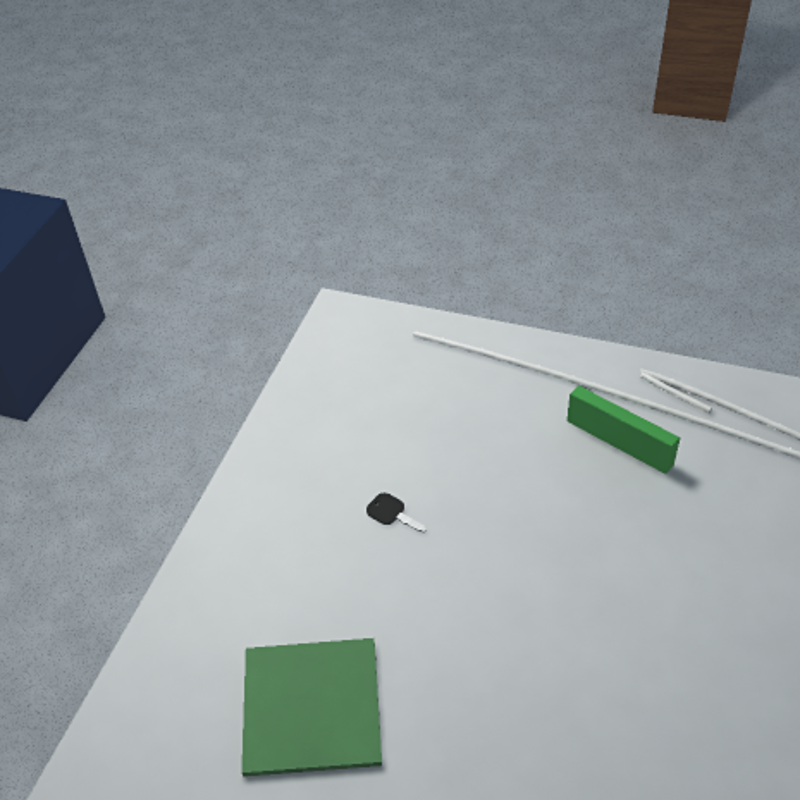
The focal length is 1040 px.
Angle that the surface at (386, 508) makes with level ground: 1 deg
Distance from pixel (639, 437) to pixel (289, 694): 36.0cm
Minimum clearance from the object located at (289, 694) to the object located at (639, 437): 27.7cm
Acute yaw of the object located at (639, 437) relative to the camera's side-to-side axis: 40 deg
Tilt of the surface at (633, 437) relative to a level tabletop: 89 deg
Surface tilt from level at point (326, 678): 0 deg
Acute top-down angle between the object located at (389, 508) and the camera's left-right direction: 37 deg
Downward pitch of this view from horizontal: 47 deg
